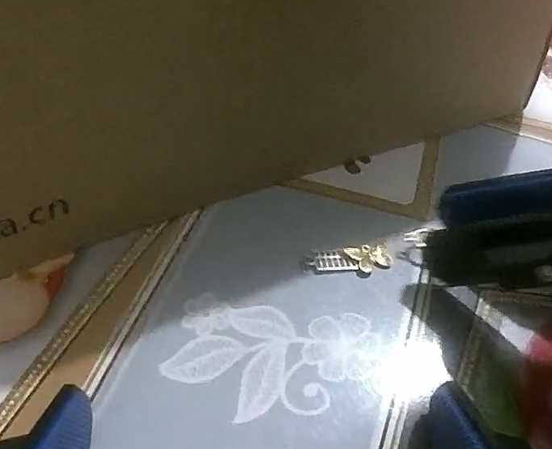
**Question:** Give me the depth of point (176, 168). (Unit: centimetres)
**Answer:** It's 14.8 centimetres away.

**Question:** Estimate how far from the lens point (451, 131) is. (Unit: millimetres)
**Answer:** The camera is 199 millimetres from point (451, 131).

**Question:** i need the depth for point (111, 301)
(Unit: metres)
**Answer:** The depth is 0.141 metres.

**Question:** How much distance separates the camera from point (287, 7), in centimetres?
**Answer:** Maybe 12.4 centimetres.

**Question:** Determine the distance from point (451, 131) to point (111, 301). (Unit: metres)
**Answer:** My estimate is 0.150 metres.

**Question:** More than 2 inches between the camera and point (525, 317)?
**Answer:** yes

